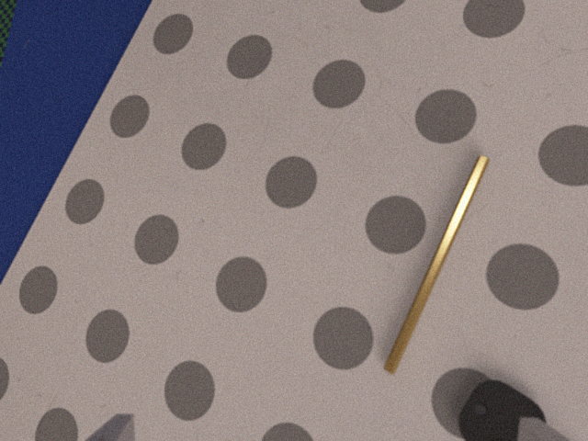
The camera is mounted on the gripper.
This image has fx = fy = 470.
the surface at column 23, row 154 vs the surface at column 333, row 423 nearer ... The surface at column 333, row 423.
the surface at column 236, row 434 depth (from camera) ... 173 mm.
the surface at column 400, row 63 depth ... 188 mm.
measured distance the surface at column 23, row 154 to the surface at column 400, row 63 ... 191 mm.
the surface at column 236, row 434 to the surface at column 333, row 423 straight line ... 37 mm.
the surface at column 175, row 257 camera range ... 199 mm.
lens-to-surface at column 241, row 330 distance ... 182 mm.
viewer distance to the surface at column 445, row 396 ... 155 mm.
